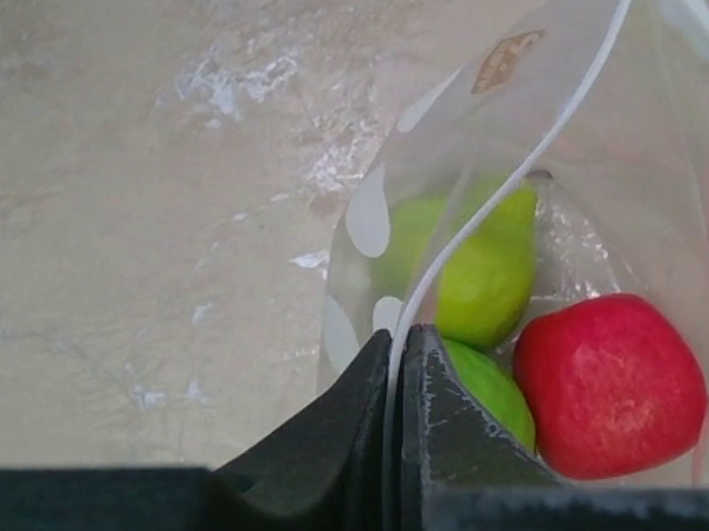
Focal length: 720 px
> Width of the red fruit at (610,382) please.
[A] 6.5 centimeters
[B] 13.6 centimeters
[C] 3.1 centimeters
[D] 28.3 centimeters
A
